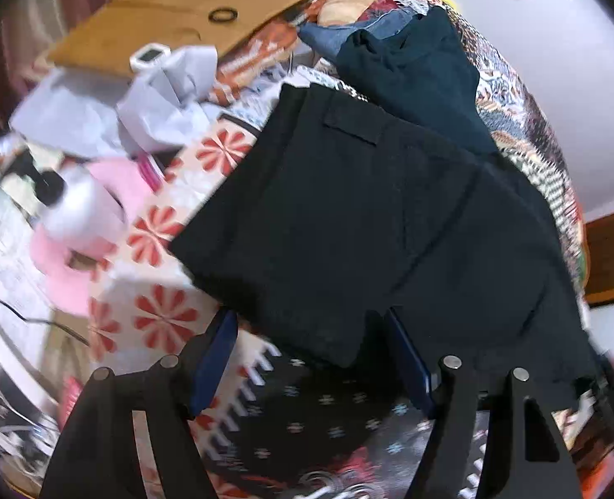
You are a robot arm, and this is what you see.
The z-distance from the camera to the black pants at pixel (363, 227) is 138 millimetres.
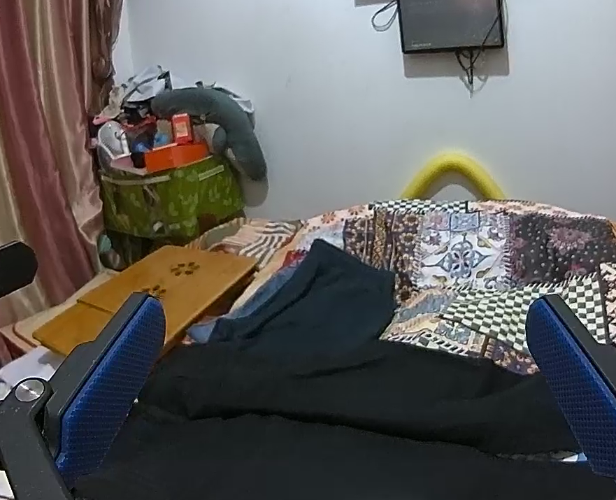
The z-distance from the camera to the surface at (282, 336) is 695 millimetres.
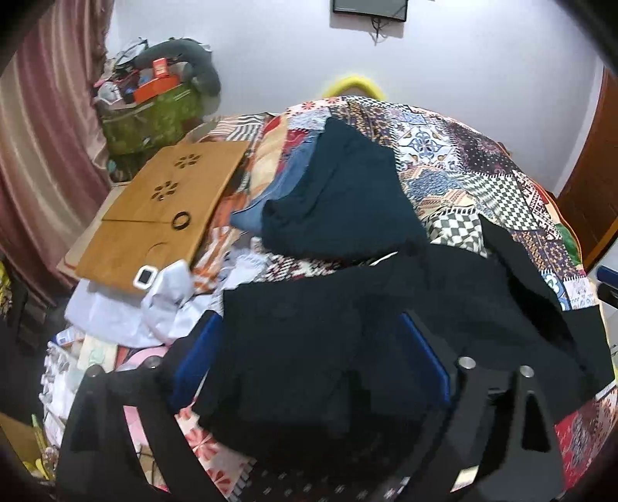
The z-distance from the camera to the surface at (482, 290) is 199 millimetres.
